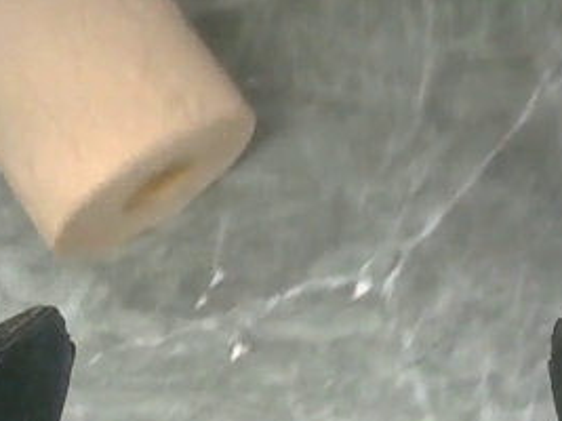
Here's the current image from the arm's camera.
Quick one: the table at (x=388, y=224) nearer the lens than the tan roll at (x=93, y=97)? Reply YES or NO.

NO

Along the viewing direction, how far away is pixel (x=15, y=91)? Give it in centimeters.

36.9

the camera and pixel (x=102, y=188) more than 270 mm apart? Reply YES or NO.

YES

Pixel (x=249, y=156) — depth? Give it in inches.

18.3

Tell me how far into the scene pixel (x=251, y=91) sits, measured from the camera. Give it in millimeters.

478

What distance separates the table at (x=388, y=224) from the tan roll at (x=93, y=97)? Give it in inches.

7.1

